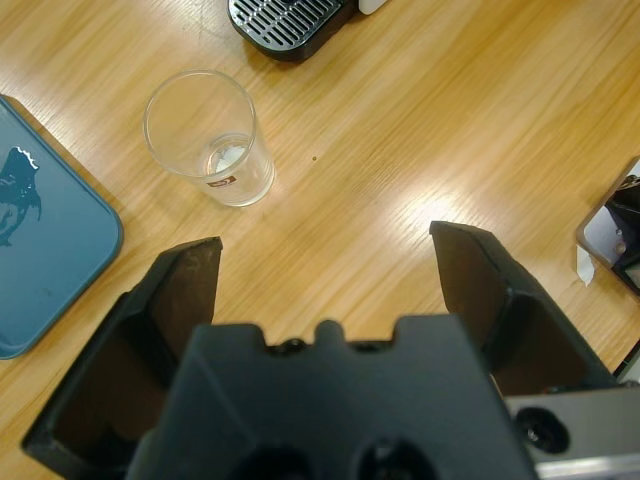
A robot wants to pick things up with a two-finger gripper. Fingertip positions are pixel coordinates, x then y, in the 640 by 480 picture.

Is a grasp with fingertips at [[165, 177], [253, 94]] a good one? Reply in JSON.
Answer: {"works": true}

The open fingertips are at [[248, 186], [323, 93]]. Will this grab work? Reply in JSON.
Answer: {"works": false, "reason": "finger_hits_object"}

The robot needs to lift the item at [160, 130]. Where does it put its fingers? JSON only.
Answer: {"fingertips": [[163, 177], [260, 99]]}

